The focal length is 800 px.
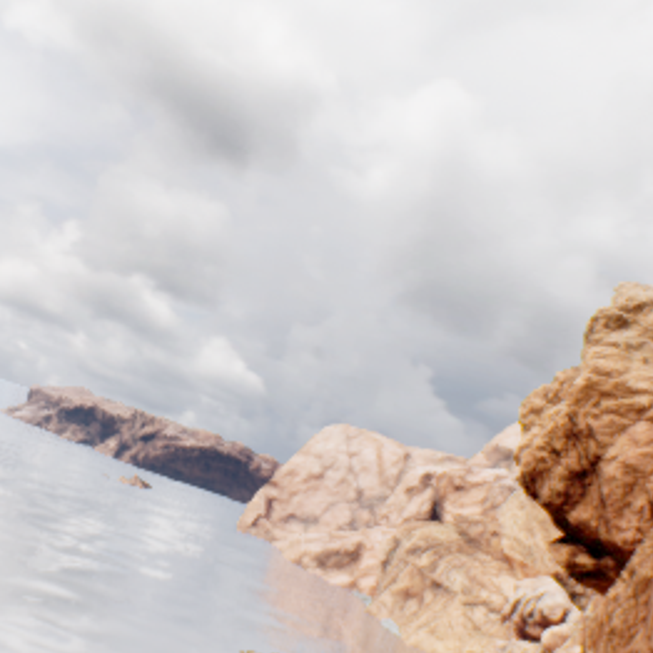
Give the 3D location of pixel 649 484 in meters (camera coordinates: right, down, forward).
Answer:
(19.88, 10.13, 59.08)

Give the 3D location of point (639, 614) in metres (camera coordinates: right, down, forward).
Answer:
(9.73, 9.43, 30.10)

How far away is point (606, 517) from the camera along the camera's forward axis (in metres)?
61.5

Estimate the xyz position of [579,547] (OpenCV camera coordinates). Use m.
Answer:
(17.27, 15.94, 65.22)

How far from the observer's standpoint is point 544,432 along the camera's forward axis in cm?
6770

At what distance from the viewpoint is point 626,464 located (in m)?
60.7

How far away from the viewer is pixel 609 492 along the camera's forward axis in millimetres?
61506

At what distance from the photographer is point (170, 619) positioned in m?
79.9

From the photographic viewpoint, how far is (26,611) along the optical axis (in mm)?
64944

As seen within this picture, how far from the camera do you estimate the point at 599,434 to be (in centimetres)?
6327

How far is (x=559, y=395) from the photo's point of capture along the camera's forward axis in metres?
70.7

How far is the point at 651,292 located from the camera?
259 feet
